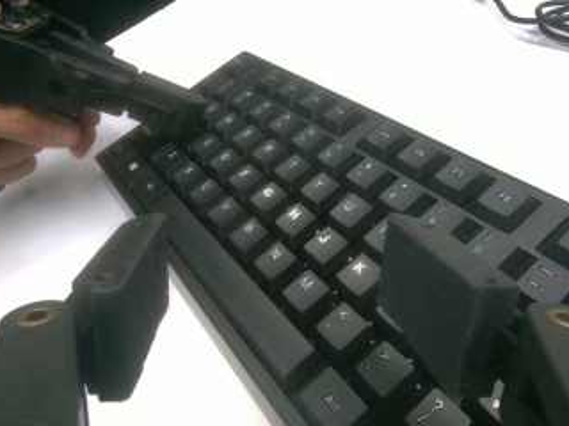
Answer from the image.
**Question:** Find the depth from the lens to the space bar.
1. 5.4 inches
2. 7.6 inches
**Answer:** 1. 5.4 inches

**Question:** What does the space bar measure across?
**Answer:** 0.7 inches.

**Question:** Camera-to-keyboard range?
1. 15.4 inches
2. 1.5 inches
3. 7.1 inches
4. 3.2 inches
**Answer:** 3. 7.1 inches

